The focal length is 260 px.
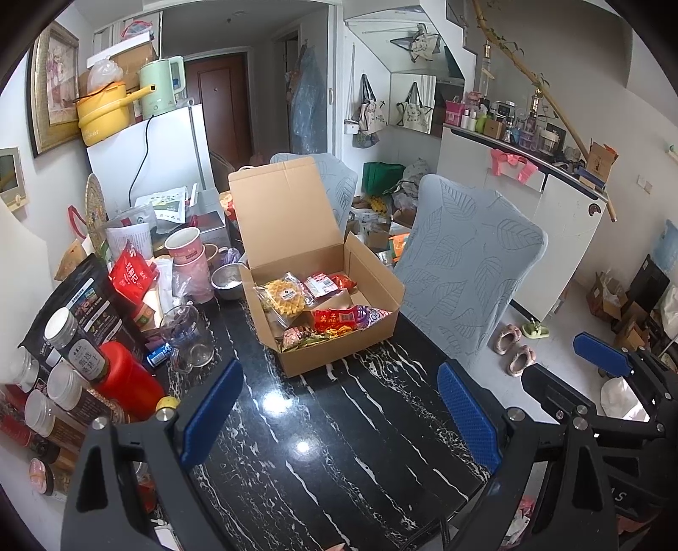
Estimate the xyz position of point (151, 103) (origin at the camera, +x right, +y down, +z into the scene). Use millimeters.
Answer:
(-699, -689, 600)

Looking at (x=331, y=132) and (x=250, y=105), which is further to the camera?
(x=250, y=105)

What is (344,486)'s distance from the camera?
0.311m

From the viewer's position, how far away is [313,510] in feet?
0.919

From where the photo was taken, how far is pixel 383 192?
218.5 cm

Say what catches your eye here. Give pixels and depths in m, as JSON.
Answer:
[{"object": "red packet", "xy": [129, 276], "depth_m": 0.471}, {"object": "snacks", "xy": [321, 309], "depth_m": 0.503}]

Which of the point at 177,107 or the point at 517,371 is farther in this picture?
the point at 517,371

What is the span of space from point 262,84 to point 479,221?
3292 millimetres

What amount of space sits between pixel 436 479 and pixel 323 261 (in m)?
0.521

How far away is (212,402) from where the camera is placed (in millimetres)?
84

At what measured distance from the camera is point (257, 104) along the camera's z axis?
2749 mm

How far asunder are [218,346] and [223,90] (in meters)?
3.794

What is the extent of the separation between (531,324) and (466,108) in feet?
4.875

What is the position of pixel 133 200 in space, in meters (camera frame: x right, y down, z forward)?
(-0.821, -0.348, 0.763)

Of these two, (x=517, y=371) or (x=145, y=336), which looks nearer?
(x=145, y=336)

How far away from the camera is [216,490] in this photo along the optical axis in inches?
11.25

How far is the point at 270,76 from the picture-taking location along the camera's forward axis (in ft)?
7.636

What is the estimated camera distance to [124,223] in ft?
1.627
